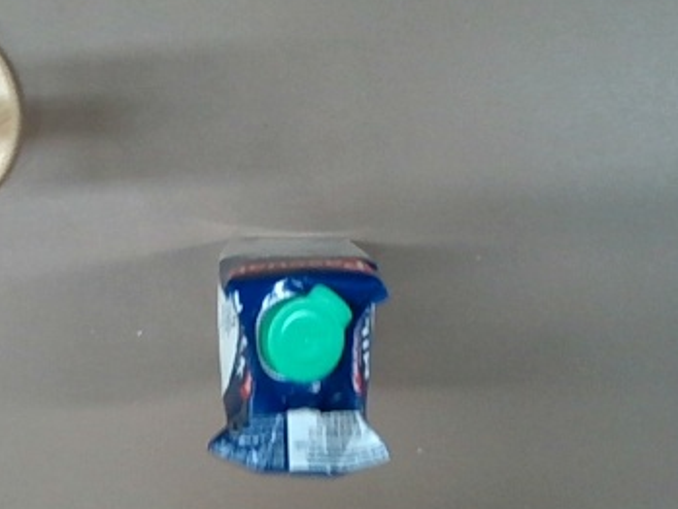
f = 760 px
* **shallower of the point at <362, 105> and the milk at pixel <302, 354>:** The milk at pixel <302, 354>
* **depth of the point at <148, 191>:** 451 millimeters
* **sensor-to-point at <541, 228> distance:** 479 millimeters
